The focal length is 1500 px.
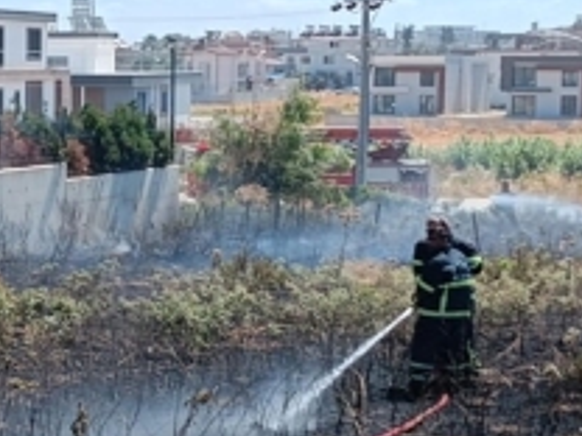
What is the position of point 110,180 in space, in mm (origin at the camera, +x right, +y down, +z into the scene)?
(-2860, -599, 24457)

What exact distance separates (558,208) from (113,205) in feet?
42.4

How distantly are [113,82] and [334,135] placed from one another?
801 centimetres

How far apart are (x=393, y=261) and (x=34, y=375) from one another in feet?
31.8

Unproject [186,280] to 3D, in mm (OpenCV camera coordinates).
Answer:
(-1128, 688, 16519)

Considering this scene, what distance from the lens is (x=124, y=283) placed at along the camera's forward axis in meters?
17.1

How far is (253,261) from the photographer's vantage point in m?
17.6

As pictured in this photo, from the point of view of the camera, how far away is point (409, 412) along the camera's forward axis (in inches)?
393

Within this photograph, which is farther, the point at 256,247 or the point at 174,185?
the point at 174,185

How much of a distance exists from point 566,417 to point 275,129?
60.3 feet

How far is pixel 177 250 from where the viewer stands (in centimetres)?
2136

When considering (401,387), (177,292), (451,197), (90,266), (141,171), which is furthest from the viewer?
(451,197)

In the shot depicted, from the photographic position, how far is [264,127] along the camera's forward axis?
28022mm

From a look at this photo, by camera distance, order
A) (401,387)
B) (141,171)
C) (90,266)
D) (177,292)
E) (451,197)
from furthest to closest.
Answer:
(451,197), (141,171), (90,266), (177,292), (401,387)

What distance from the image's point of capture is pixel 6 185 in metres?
21.9

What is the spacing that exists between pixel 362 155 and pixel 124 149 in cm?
1453

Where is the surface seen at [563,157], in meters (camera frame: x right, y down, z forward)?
(9.67, -2.14, 52.69)

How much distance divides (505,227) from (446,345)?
16632 mm

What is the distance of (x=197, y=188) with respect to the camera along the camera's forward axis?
2931cm

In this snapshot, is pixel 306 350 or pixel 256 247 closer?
pixel 306 350

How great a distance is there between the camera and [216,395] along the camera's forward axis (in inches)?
397

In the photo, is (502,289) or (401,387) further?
(502,289)

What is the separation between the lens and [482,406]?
987 centimetres
